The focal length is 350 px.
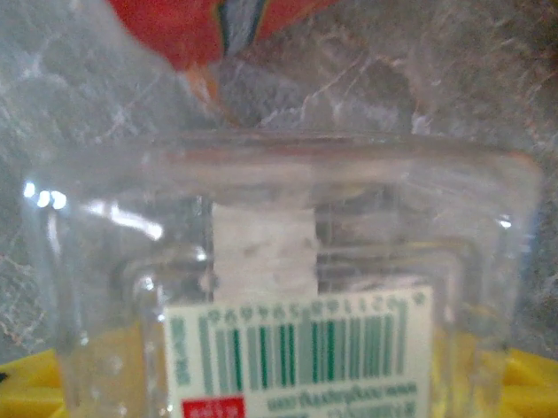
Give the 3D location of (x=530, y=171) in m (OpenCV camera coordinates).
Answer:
(0.072, -0.011, 0.097)

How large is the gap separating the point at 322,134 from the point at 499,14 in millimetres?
55

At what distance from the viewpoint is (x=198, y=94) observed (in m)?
0.08

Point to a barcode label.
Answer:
(296, 355)

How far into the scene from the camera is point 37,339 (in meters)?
0.09

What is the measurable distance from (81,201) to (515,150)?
0.370 feet

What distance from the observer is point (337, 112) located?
0.289 ft

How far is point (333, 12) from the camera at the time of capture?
8.3 centimetres

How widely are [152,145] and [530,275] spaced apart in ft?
0.38

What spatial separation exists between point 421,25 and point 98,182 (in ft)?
0.28

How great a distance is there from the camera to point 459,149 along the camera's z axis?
3.67 inches

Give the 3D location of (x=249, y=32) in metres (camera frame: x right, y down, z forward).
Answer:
(-0.007, -0.041, 0.079)

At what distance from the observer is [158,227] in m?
0.07

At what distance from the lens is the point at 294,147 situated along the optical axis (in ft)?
0.28

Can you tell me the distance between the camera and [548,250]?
10.4 cm
